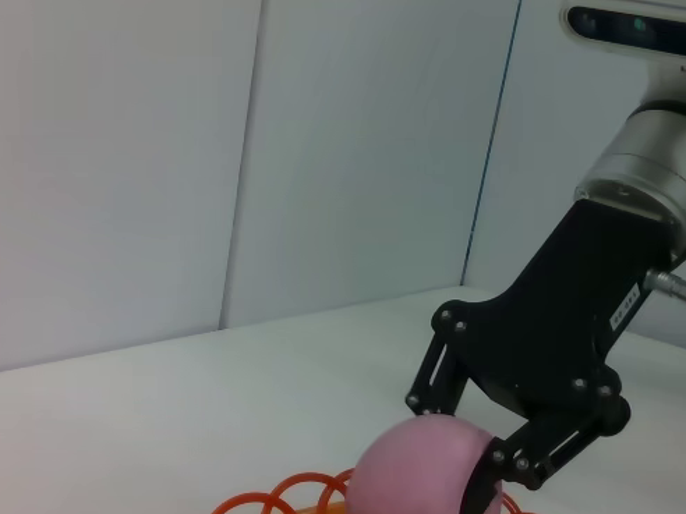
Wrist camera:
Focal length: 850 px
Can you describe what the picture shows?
A black robotic gripper on a silver arm holds a rounded pink object near some orange-red loops, with a white surface and pale panels behind.
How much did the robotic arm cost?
Can't tell from the photo
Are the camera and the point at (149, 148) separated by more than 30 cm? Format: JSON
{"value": true}
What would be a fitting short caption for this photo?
Robot gripper at work
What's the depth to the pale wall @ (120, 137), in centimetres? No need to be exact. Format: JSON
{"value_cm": 53}
